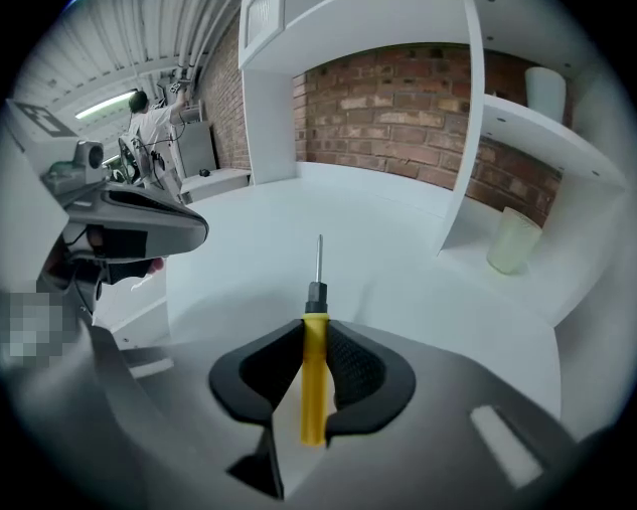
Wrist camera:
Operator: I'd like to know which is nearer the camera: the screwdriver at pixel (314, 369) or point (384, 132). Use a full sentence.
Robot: Depth-wise, of the screwdriver at pixel (314, 369) and point (384, 132), the nearer is the screwdriver at pixel (314, 369).
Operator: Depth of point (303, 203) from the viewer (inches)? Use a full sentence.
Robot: Relative to the camera, point (303, 203) sits at a depth of 16.1 inches.
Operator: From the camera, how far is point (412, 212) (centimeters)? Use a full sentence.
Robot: Point (412, 212) sits 37.2 centimeters from the camera.
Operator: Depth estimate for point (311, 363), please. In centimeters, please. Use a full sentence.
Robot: Relative to the camera, point (311, 363) sits at a depth of 10.1 centimeters.
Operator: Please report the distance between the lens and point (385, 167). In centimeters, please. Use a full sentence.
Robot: The camera sees point (385, 167) at a depth of 48.2 centimeters.
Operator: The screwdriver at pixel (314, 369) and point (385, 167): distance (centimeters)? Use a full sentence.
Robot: The screwdriver at pixel (314, 369) and point (385, 167) are 61.2 centimeters apart.
